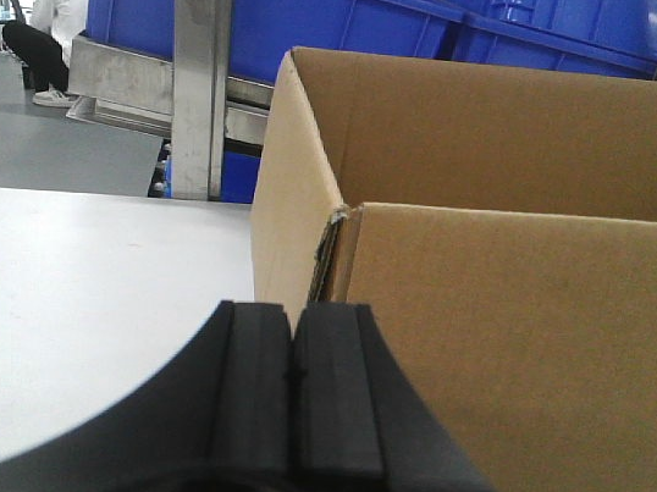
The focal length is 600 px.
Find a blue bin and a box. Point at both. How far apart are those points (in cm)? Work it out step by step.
Blue bin: pixel (485, 40), depth ≈ 81.7 cm
Box: pixel (509, 326), depth ≈ 22.5 cm
Gap in the image plane ≈ 33.5 cm
Depth gap = 81.7 - 22.5 = 59.2 cm
Straight-line distance = sqrt(gap in the image plane^2 + depth gap^2) = sqrt(33.5^2 + 59.2^2) = 68.0 cm
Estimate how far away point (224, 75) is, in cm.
72.3
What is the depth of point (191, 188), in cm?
79.4
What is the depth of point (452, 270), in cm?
21.4
